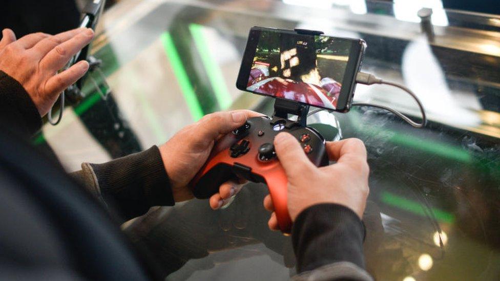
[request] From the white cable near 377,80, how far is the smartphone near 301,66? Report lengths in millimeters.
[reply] around 94 millimeters
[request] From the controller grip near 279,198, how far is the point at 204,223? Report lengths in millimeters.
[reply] around 161 millimeters
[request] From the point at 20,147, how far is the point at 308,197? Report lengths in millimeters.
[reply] around 328 millimeters
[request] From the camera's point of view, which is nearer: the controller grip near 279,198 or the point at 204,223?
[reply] the controller grip near 279,198
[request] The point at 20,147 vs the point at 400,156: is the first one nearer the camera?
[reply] yep
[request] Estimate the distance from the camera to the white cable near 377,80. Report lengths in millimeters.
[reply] around 835 millimeters
